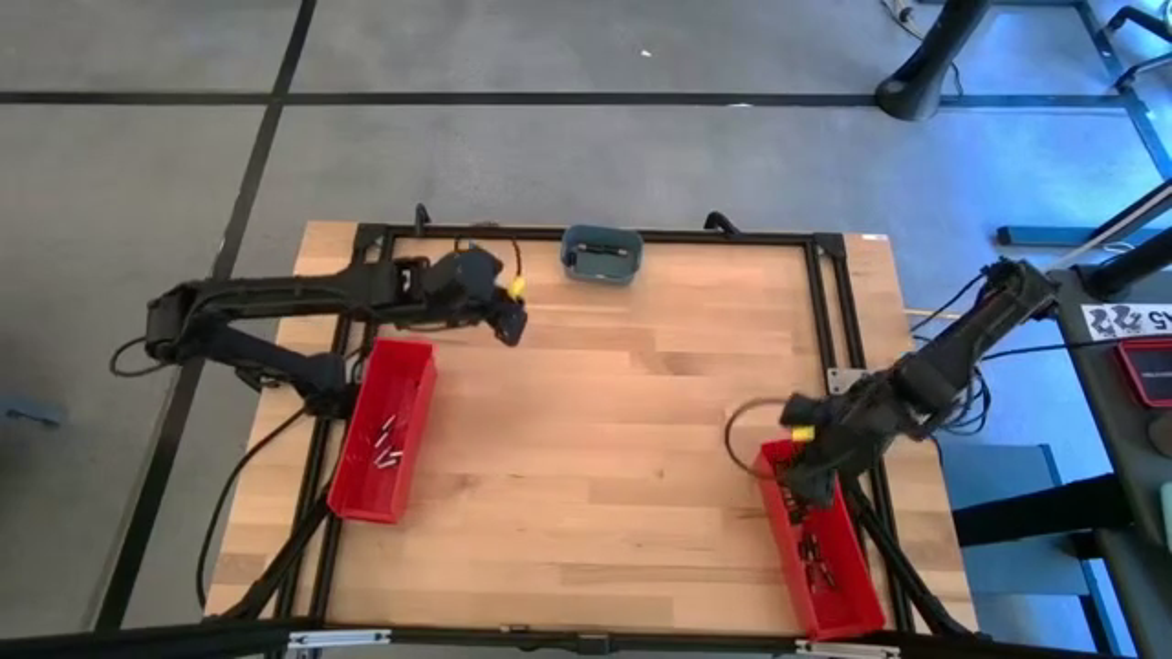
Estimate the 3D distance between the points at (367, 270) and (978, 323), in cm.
74.5
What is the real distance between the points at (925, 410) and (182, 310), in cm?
88.7
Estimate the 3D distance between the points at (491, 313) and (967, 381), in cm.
60.7
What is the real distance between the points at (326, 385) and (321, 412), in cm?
9.0
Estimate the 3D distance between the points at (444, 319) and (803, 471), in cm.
51.0
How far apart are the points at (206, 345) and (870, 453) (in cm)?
78.1
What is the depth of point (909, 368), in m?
0.67
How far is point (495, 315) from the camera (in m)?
0.84
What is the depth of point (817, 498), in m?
0.72
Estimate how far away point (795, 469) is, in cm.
74.4
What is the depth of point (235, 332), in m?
0.78
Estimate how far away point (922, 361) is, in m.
0.67
